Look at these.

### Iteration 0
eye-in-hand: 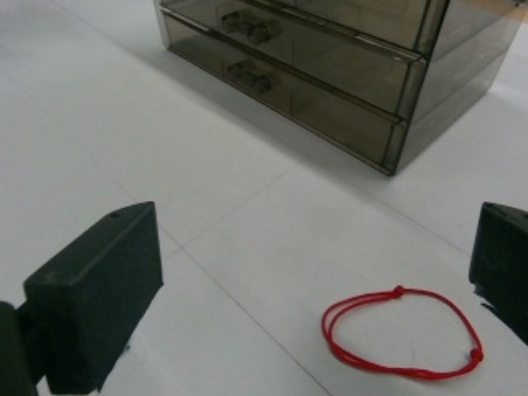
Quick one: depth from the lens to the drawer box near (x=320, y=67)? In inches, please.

7.8

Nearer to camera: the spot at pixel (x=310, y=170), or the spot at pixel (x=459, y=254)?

spot at pixel (x=459, y=254)

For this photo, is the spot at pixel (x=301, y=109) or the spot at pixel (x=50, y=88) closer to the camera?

spot at pixel (x=301, y=109)

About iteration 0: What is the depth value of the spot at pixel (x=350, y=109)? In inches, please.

7.8


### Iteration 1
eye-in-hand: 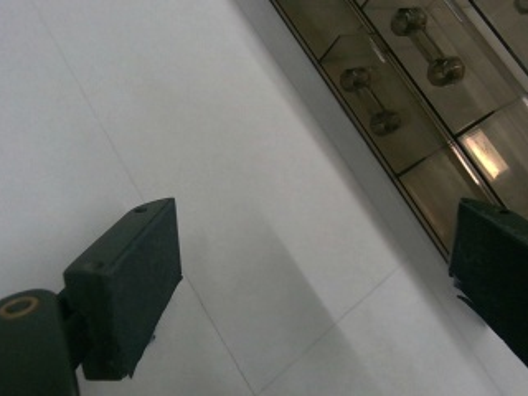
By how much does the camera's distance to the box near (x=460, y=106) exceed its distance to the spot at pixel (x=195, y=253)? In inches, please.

0.9

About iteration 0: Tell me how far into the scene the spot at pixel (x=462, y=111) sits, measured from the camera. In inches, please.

9.1

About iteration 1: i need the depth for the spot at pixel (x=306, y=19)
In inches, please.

7.1

